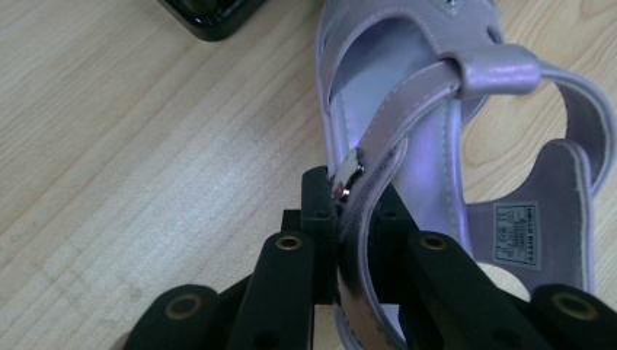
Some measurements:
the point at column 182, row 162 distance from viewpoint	6 in
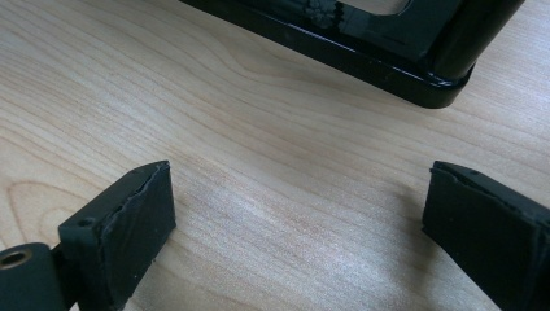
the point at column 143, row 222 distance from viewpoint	3 in
